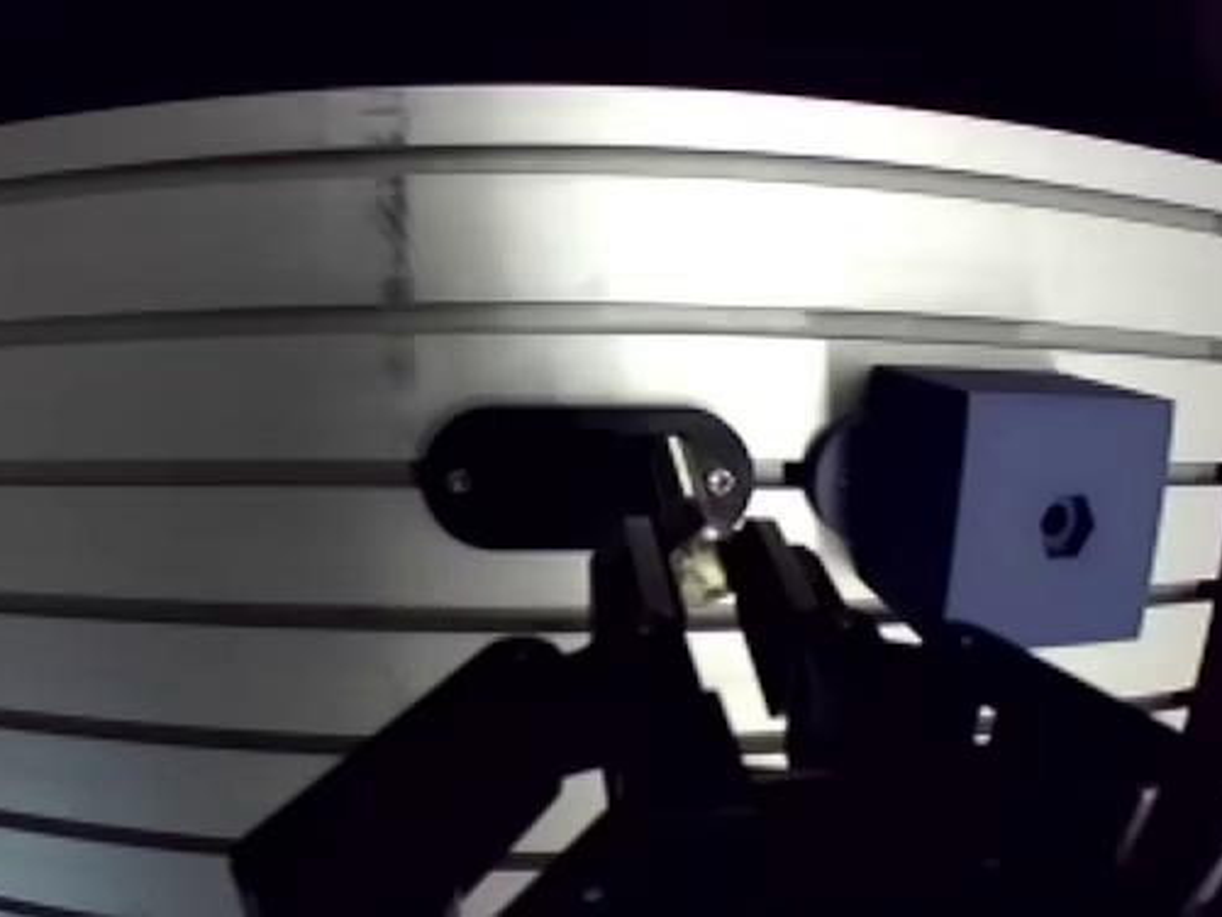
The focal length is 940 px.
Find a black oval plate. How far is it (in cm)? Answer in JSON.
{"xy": [569, 476], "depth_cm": 28.8}
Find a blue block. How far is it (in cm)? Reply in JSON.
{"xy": [1018, 501], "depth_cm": 23.1}
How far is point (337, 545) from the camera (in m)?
0.304
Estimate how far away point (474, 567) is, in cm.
30.6
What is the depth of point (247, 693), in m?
0.315
